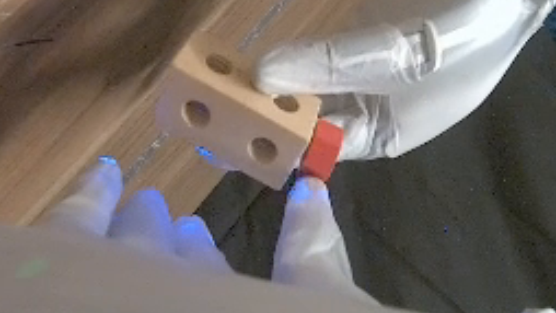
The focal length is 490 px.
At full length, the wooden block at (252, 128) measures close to 0.065 m.
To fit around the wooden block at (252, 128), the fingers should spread 0.034 m.
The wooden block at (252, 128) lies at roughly 0.214 m from the camera.
